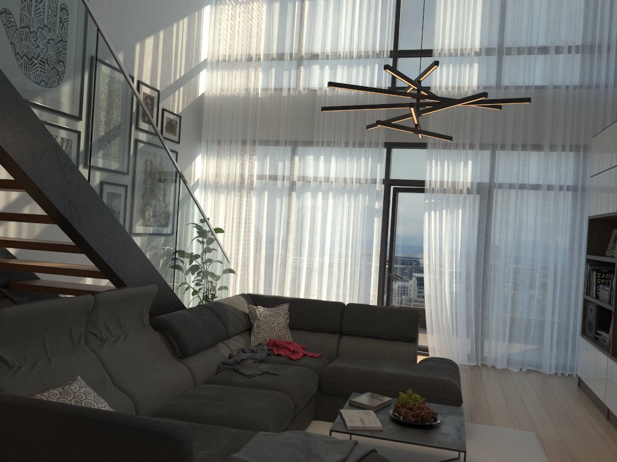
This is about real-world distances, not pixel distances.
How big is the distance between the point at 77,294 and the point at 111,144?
1240 mm

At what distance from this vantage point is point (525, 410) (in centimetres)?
445

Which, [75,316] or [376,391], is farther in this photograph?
[376,391]

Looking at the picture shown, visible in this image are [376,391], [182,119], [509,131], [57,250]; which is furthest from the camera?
[182,119]

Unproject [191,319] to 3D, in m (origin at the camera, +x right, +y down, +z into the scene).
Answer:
(-0.82, 0.62, 3.73)

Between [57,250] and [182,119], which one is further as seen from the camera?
[182,119]

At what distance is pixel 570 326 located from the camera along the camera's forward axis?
5.62 m

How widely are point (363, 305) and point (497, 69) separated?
125 inches

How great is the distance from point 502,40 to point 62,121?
15.9 feet

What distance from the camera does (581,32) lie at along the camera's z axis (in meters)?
5.64

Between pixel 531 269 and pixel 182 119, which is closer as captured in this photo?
pixel 531 269

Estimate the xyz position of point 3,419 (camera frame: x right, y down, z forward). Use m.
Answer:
(-1.19, 0.74, 2.08)

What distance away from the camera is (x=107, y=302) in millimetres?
2974

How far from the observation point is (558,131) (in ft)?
18.6

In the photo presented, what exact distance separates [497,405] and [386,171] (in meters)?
2.94

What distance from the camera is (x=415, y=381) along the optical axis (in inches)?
146

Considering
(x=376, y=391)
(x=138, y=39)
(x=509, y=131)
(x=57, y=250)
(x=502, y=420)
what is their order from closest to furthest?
(x=57, y=250) < (x=376, y=391) < (x=502, y=420) < (x=138, y=39) < (x=509, y=131)

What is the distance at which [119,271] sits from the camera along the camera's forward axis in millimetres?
3307

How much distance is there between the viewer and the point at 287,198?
6.46 meters

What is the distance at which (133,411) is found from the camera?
9.05 ft

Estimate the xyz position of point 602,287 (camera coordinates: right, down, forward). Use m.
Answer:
(2.64, 0.51, 4.80)

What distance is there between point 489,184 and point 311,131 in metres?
2.18

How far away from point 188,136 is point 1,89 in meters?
4.22
